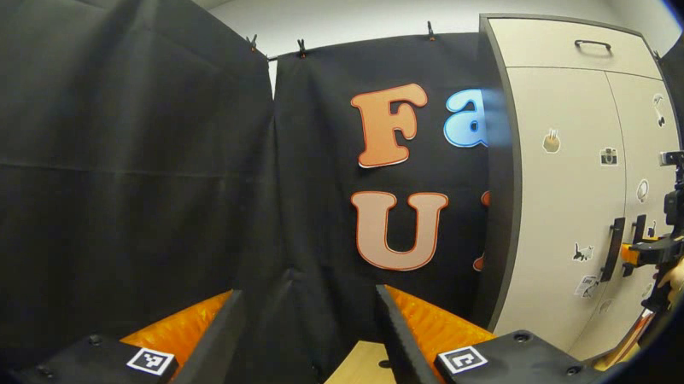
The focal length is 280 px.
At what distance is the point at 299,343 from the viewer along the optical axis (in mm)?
1025

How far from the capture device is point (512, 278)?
0.44m

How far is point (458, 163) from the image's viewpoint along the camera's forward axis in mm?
893

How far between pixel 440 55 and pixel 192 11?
90.7 centimetres

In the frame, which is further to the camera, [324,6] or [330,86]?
[324,6]

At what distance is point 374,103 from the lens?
3.278 ft

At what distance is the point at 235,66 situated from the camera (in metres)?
0.81

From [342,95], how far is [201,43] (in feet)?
1.96

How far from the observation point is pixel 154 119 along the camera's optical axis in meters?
0.48

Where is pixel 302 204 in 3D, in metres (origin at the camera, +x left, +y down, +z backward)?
(0.153, 0.056, -1.062)

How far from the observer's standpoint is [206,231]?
641 millimetres

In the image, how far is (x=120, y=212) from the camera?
0.40 m

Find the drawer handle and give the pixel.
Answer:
[593, 44]

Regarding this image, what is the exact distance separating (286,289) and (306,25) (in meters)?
2.13

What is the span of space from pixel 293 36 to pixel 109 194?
6.812 feet

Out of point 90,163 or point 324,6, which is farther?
point 324,6

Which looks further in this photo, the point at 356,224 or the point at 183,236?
the point at 356,224

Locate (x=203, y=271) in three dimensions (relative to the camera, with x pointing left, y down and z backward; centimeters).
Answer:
(34.7, 24.4, -61.4)
